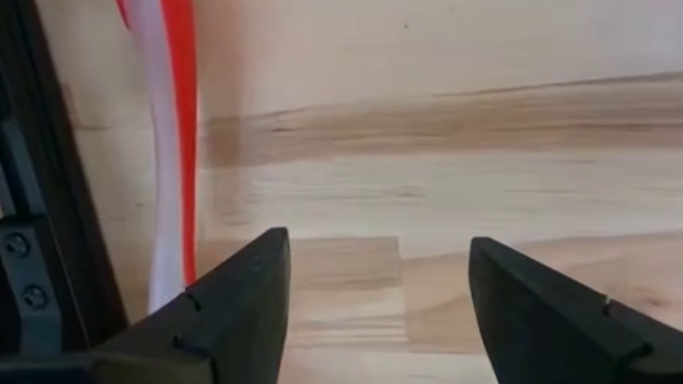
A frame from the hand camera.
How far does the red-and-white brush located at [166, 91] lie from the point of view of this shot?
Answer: ~0.167 metres
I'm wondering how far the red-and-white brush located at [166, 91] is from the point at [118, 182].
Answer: ~0.071 metres
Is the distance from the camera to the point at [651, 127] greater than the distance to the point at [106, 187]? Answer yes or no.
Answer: no
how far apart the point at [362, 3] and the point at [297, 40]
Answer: ~0.027 metres
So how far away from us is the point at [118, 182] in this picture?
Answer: ~0.218 metres
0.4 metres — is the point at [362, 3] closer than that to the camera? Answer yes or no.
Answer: yes
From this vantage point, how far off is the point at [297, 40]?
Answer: ~0.183 metres
